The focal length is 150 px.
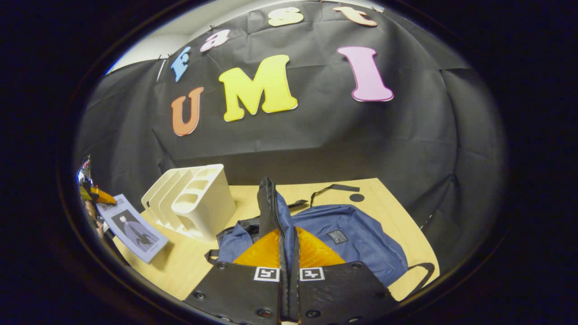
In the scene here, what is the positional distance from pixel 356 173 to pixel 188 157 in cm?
92.6

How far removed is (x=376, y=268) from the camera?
0.582 ft

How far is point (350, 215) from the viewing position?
34.3 centimetres

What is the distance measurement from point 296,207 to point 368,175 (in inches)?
14.37

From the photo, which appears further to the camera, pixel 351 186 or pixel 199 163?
pixel 199 163

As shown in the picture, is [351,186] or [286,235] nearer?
[286,235]

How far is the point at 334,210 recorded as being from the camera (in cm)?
36.0

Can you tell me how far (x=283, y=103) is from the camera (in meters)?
0.516

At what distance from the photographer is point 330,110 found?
1.553 feet

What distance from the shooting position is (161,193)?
379 mm

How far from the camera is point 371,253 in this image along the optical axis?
21.4 centimetres

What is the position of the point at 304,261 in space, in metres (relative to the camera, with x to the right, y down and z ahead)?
(0.012, 0.065, 0.084)

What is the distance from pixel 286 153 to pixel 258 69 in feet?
1.483

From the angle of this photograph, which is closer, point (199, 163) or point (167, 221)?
point (167, 221)

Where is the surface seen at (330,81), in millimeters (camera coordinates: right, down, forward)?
(163, -392, 425)

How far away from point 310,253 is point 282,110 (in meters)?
0.561

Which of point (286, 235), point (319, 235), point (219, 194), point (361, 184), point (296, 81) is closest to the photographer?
point (286, 235)

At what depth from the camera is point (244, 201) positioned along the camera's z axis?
0.560 m

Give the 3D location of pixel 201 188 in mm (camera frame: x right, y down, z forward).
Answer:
(-252, 42, 389)

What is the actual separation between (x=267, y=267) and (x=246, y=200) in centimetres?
51.8

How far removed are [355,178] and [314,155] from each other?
0.225 meters

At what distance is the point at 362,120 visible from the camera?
1.498 feet

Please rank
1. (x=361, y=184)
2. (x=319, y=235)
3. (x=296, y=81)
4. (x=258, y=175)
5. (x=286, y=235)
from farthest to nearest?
(x=258, y=175) → (x=361, y=184) → (x=296, y=81) → (x=319, y=235) → (x=286, y=235)
